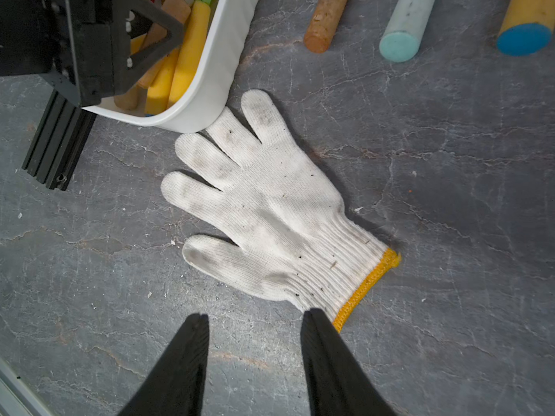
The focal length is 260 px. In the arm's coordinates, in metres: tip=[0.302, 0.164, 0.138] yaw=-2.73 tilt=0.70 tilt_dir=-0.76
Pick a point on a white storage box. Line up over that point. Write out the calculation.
White storage box: pixel (194, 112)
Going straight down, the gripper lands at: (303, 279)
Gap right in the picture ≈ -0.083 m
Gap up in the picture ≈ 0.126 m
Picture right, in the arm's axes = (cos(yaw), sin(yaw)) = (cos(-2.73), sin(-2.73)) = (-0.916, -0.400)
Picture up, in the arm's axes = (-sin(yaw), cos(yaw)) = (0.400, -0.916)
Move = gap right × picture right + gap up × picture up = -0.083 × (-0.916, -0.400) + 0.126 × (0.400, -0.916) = (0.126, -0.082) m
New position = tip + move = (0.302, 0.164) + (0.126, -0.082) = (0.428, 0.082) m
Distance to move = √(0.126² + (-0.082)²) = 0.150 m
Lined up already (within 0.02 m)? 0.150 ≥ 0.02, so no
